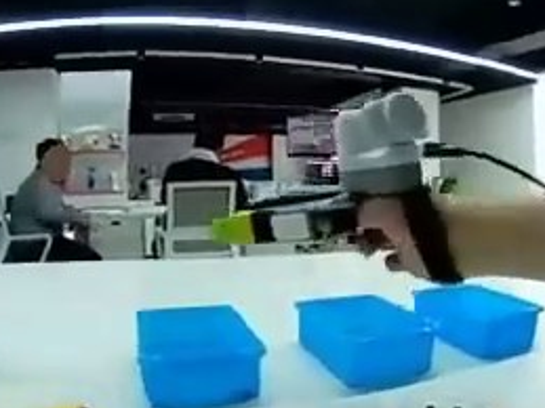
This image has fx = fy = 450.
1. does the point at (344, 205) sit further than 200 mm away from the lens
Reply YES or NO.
YES
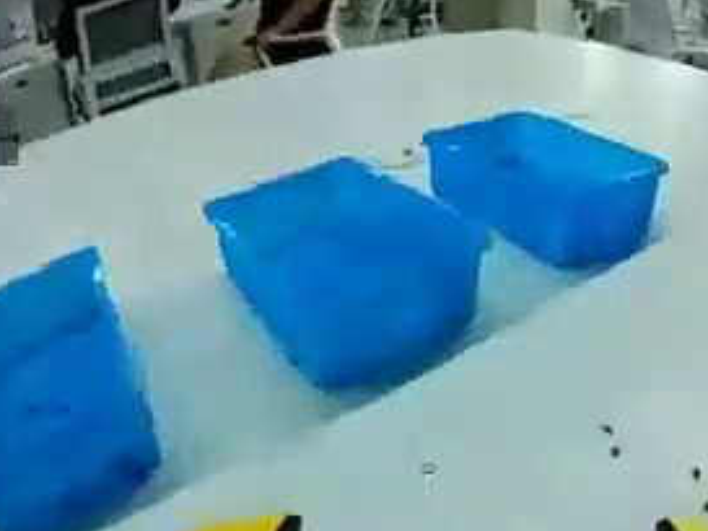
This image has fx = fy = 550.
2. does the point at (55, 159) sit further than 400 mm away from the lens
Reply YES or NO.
YES
